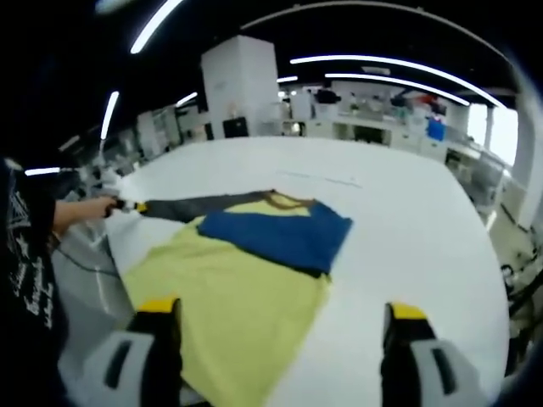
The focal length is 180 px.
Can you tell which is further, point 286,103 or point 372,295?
point 286,103

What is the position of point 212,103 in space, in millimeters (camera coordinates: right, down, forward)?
(-1204, -2114, 2560)

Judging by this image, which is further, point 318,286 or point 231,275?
point 231,275

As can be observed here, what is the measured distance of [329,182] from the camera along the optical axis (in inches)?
20.20

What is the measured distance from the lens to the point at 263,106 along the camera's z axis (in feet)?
8.677

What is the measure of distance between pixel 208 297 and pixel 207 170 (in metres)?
0.660

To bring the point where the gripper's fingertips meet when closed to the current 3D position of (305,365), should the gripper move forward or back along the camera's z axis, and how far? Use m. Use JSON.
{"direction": "forward", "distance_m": 0.026}

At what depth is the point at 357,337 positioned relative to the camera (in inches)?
6.73

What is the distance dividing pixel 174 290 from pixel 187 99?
627.1 centimetres

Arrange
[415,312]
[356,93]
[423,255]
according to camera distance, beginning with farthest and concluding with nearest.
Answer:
[356,93]
[423,255]
[415,312]

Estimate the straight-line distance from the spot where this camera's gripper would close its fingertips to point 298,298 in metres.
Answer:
0.117

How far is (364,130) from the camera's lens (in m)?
2.691

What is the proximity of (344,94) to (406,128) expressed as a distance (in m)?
4.220

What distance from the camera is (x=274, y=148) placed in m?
0.908

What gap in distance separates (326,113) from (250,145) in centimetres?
167.3

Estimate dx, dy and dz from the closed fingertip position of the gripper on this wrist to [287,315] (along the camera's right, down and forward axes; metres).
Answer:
(-0.001, 0.071, 0.084)

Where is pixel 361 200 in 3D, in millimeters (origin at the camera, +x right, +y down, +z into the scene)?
(211, -49, 420)

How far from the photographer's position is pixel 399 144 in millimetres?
1735

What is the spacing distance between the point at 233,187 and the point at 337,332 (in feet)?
1.616

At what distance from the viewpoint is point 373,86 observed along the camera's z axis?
13.511 ft

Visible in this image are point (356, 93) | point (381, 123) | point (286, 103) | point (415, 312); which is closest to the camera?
point (415, 312)

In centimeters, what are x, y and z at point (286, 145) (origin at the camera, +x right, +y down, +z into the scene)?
(4.2, -42.5, 95.8)

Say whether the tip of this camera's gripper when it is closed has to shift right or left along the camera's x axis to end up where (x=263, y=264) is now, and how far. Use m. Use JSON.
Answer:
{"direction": "left", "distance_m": 0.037}

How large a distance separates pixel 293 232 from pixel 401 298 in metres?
0.227

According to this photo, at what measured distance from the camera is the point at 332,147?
0.857 metres

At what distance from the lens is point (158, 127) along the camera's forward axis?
4185mm
